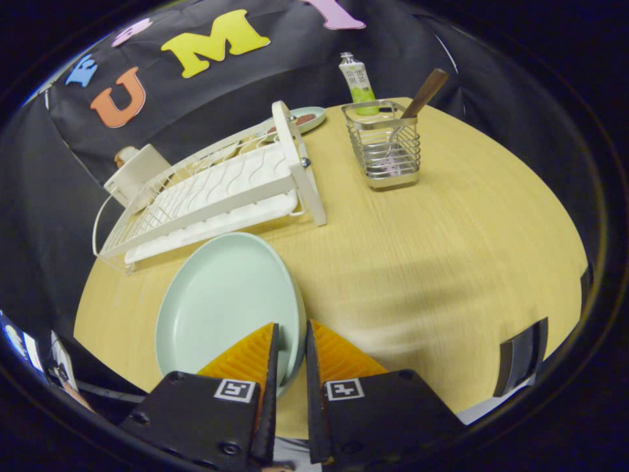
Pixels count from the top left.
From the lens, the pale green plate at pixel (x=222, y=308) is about 17.8 centimeters away.
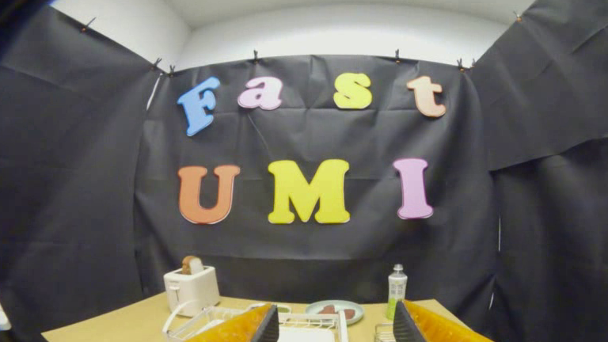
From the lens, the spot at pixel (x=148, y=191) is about 108.6 centimeters away.
